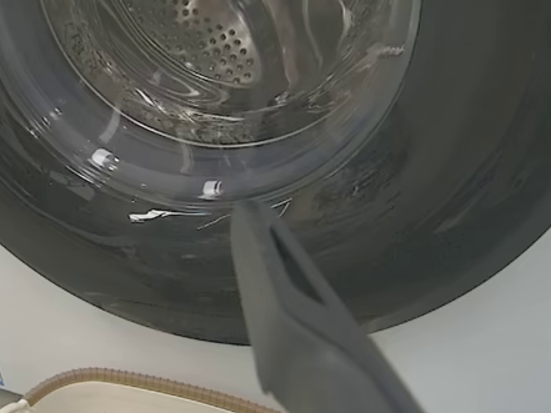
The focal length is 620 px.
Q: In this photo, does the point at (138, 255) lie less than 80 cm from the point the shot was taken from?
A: yes
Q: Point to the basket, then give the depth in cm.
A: (153, 407), 53.1 cm
